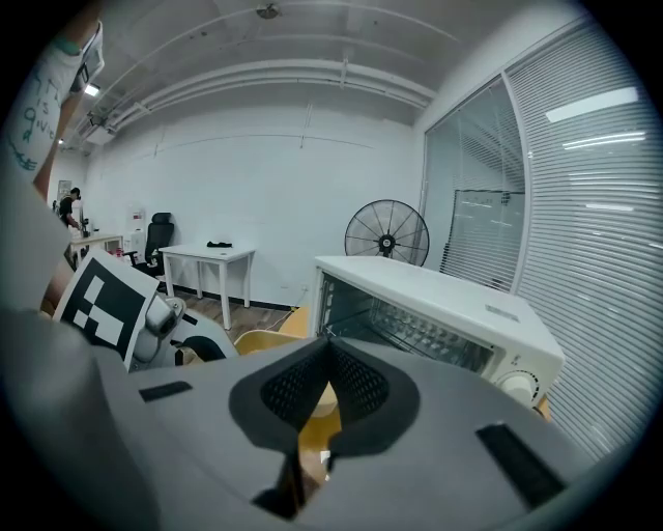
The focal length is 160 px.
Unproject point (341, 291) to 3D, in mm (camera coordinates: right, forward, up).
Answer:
(21, 385, -75)

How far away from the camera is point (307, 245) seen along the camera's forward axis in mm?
1701

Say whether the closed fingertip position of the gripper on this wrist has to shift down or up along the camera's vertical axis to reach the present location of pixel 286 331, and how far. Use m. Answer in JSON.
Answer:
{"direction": "down", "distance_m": 0.172}

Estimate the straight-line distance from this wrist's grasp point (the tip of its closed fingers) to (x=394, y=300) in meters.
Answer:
0.129

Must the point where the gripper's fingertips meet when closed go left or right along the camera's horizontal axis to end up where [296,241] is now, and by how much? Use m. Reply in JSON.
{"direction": "left", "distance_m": 0.390}

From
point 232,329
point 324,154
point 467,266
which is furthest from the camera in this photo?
point 324,154

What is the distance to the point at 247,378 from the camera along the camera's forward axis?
52mm

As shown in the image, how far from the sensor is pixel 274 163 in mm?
1536

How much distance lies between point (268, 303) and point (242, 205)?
3.886 feet

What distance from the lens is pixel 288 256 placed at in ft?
5.619

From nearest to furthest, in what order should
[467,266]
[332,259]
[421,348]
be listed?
[332,259] → [421,348] → [467,266]

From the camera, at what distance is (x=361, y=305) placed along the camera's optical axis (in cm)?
46.2

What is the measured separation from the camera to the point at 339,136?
1.516 m

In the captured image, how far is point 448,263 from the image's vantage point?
3.541 feet

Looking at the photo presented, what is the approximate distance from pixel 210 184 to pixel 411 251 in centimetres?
242.0

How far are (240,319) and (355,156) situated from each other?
7.190ft

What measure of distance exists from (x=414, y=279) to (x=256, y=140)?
7.132ft

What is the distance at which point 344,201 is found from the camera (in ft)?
5.380

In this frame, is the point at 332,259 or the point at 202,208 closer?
the point at 332,259

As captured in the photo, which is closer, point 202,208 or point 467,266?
point 467,266

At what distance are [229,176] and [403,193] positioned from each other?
6.733 ft

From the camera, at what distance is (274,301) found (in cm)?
178.8

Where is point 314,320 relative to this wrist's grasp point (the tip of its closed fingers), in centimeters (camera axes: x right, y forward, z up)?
(-3.7, 25.4, -8.9)

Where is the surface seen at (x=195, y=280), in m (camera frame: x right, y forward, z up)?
(-1.808, 1.662, -0.245)

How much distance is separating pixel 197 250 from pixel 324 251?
132.6 cm

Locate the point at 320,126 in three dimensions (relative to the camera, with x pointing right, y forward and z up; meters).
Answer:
(-0.143, 1.485, 1.581)

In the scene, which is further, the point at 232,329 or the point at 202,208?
the point at 202,208
